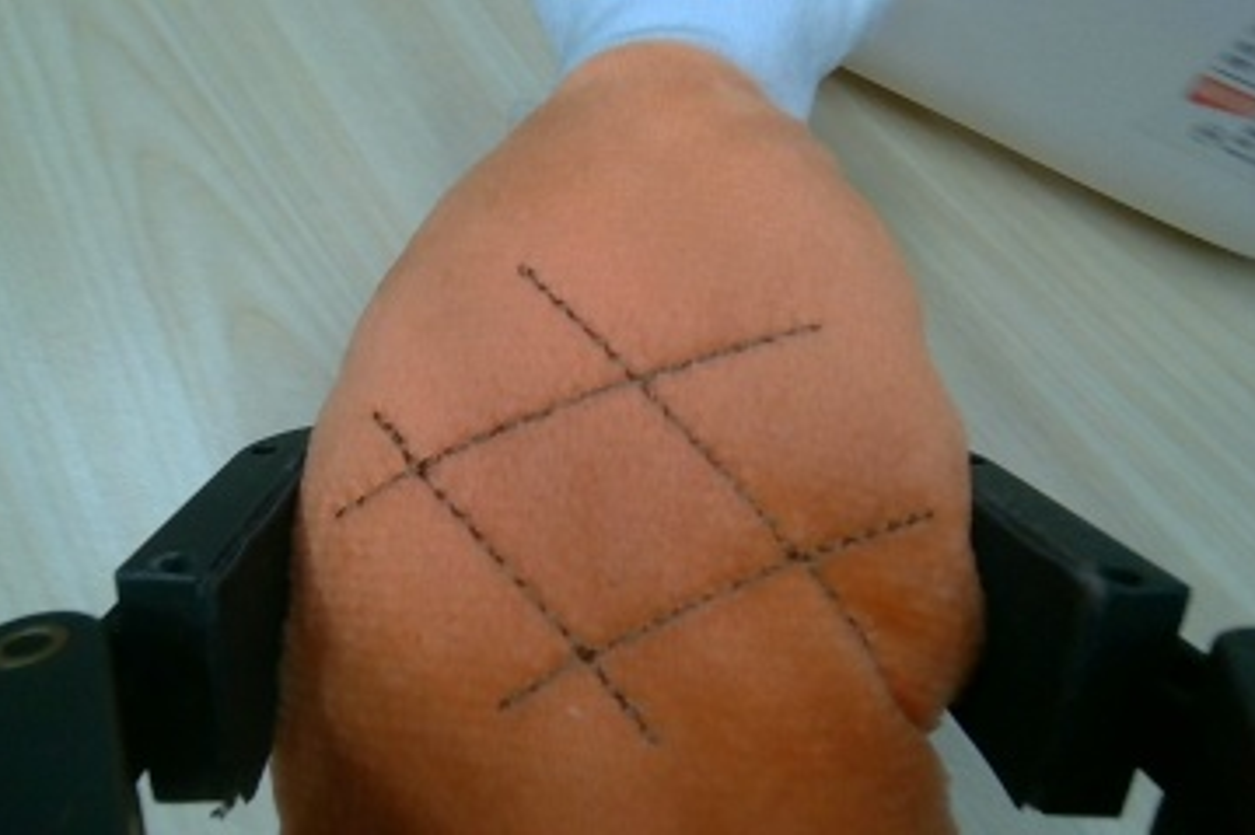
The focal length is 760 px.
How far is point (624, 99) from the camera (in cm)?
7.9
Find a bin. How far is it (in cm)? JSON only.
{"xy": [1081, 103], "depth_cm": 12.5}
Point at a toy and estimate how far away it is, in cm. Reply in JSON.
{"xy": [644, 522], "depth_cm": 6.5}
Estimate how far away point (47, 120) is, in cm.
16.0
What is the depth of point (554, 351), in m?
0.068
